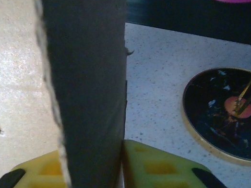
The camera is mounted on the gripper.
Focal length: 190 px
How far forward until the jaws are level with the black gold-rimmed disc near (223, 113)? 154 millimetres
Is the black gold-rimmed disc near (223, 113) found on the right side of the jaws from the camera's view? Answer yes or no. Yes
